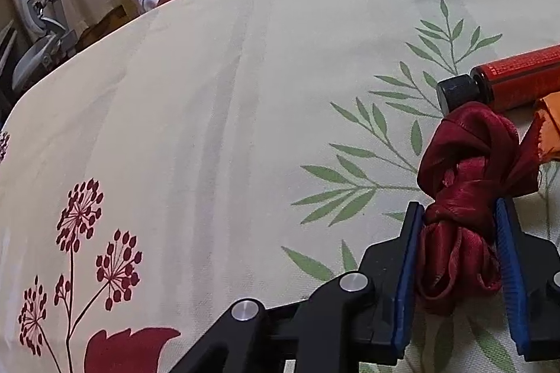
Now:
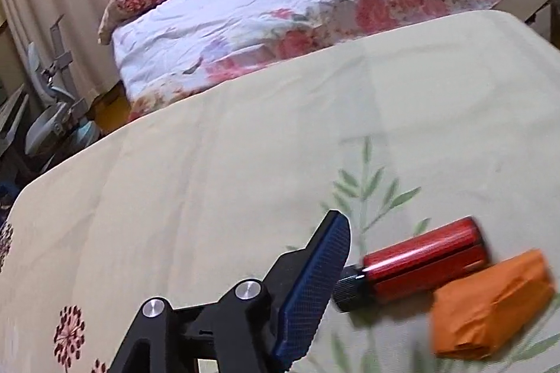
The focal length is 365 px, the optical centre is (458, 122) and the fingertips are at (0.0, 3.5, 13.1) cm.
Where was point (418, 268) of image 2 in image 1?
[529, 74]
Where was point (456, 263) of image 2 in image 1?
[557, 76]
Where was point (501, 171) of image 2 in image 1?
out of view
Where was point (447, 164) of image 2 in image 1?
[523, 21]
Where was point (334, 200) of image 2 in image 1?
[420, 41]
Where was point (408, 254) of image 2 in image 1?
[518, 63]
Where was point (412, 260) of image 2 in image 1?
[524, 66]
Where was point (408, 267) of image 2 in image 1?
[521, 72]
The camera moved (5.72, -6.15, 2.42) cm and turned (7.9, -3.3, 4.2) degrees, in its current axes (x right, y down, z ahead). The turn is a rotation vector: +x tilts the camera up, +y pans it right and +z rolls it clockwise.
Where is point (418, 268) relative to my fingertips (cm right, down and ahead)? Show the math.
In image 1: (529, 74)
Lens distortion: small
Without the rotation = (529, 74) rotated by (-7.9, 3.3, -4.2) degrees = (548, 118)
Parallax in y = 118 - 268 = -150 px
Pixels from centre = 118 - 122 = -4 px
Depth = (focal length · move down - pixels from centre · move ahead) / parallax = (365 · (-6.15) - (-4) · 2.42) / (-150) = (-2244.75 - (-9.68)) / (-150) = -2235.07 / (-150) = 14.9 cm
Right of the camera ≈ -1.8 cm
Down from the camera ≈ 6.4 cm
Offset = (right, down, depth) - fingertips = (-1.8, 6.4, 14.9) - (0.0, 3.5, 13.1) = (-1.8, 2.9, 1.8) cm
Between the fingers? no
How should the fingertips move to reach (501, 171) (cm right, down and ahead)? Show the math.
In image 1: out of view, so can't triangulate
Depth by eye ≈ 20.0 cm
Right of the camera = (x - centre x) · depth / focal length = (501 - 458) · 20.0 / 365 = 2.4 cm
Down from the camera = (y - centre y) · depth / focal length = (171 - 122) · 20.0 / 365 = 2.7 cm
Offset = (right, down, depth) - fingertips = (2.4, 2.7, 20.0) - (0.0, 3.5, 13.1) = (2.4, -0.8, 6.9) cm
Between the fingers? no
